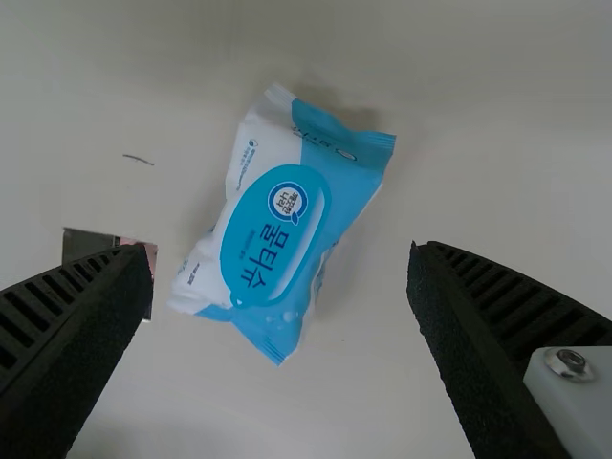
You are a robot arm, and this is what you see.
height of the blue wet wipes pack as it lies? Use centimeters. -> 5.8 cm
